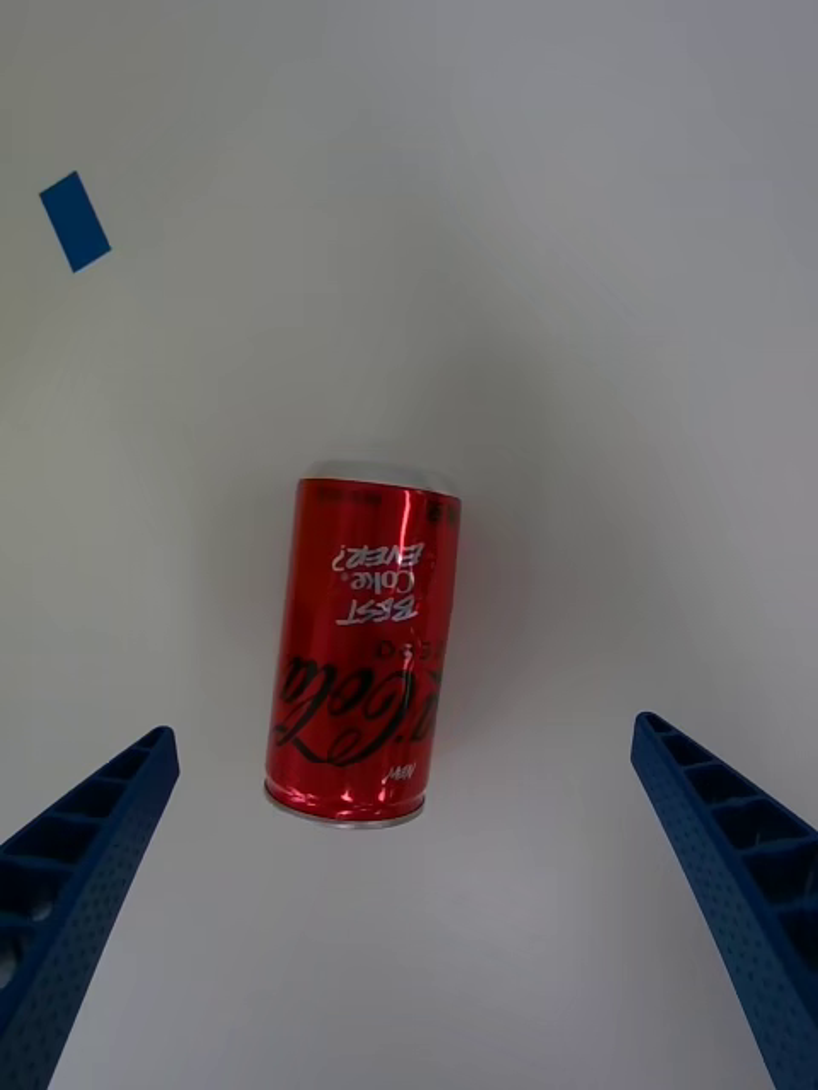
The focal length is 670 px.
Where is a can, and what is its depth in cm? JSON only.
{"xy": [360, 656], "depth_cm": 19.0}
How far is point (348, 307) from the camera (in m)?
0.247
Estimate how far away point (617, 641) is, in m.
0.227
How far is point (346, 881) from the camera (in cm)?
24.1
